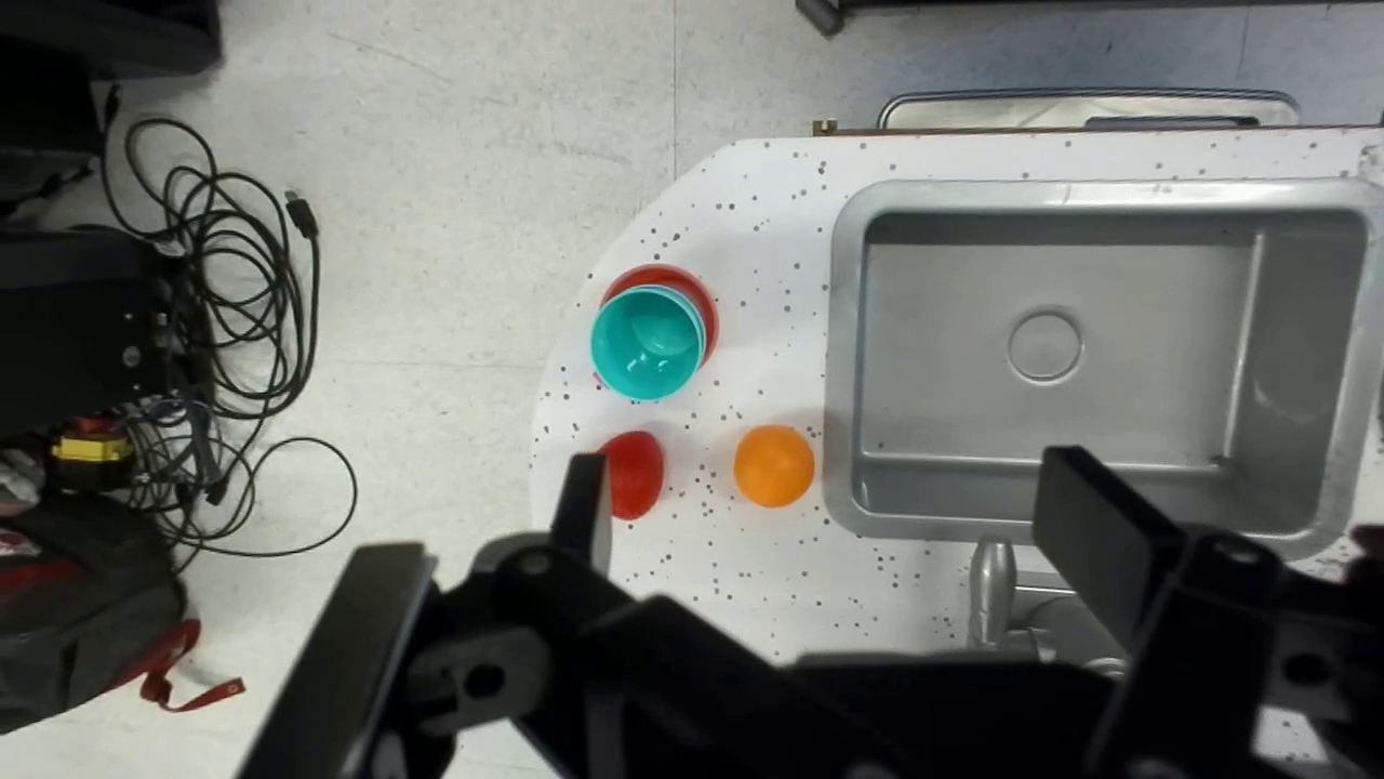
what's the real distance the white counter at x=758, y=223 to the red toy at x=638, y=476
Answer: Around 14.5 centimeters.
How broad is the orange toy at x=774, y=466?
Answer: Around 4.1 centimeters.
Give me the depth of the faucet.
Answer: Around 36.9 centimeters.
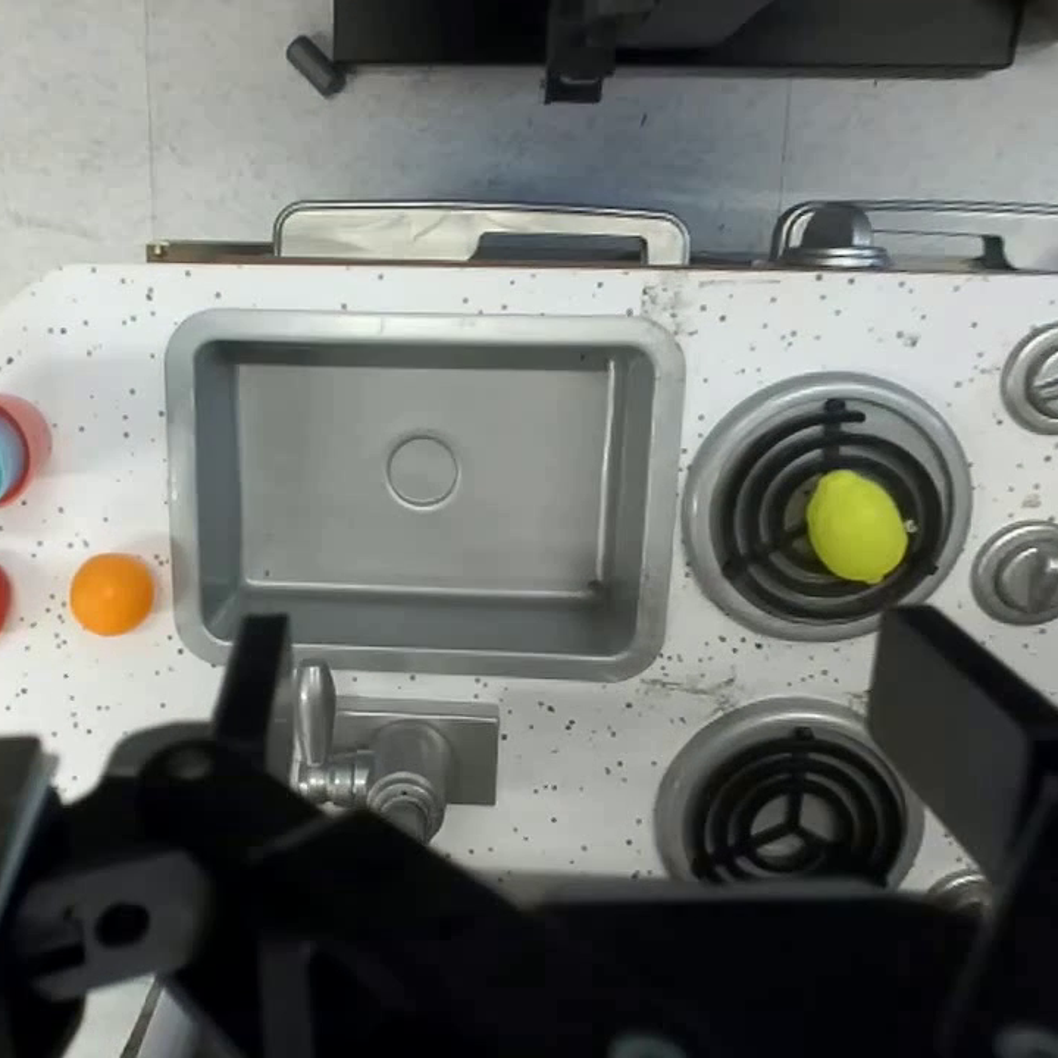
what's the real distance the yellow lemon at x=857, y=526 to the faucet at x=404, y=758
Answer: Around 23.5 centimeters.
How broad is the yellow lemon?
Answer: Around 4.6 centimeters.
Give me the depth of the faucet.
Answer: Around 52.1 centimeters.
